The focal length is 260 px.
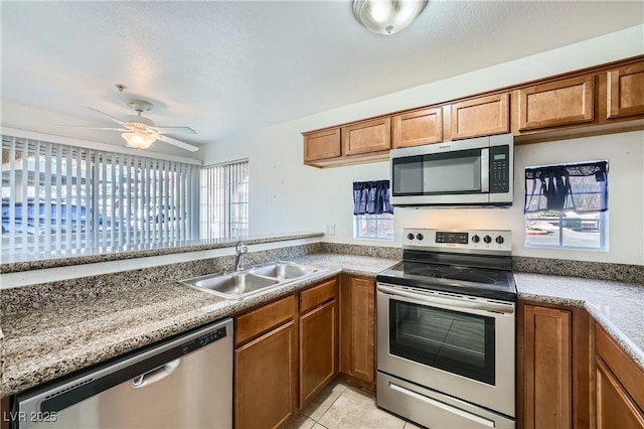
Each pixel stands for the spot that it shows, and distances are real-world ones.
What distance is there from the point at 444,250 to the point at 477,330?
2.48 feet

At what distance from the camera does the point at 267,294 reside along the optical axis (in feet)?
4.82

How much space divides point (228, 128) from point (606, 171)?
160 inches

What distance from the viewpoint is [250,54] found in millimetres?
2045

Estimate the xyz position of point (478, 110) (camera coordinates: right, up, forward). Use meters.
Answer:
(1.13, 0.75, 1.90)

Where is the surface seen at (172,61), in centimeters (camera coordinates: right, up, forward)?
(-122, 125, 216)

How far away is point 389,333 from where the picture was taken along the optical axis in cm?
188

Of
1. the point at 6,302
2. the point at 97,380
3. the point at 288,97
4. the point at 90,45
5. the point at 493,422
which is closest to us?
the point at 97,380

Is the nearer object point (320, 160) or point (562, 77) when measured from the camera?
point (562, 77)

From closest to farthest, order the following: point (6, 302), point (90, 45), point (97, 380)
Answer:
point (97, 380) < point (6, 302) < point (90, 45)

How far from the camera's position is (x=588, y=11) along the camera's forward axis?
1585 millimetres

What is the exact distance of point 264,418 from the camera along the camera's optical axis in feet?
4.87

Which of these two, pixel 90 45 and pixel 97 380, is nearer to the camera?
pixel 97 380

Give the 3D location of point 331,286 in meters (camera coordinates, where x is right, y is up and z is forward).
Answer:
(0.07, -0.56, 2.07)

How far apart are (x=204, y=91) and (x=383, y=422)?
3272mm

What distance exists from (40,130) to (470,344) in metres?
5.01

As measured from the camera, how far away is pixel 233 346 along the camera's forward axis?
1.31 meters

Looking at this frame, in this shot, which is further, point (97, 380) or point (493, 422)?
point (493, 422)

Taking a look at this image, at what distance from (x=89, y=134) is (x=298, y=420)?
14.5ft

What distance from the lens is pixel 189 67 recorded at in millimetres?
2252

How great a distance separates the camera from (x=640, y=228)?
172 centimetres

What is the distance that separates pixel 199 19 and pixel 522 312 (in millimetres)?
2658

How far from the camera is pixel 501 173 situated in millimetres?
1794
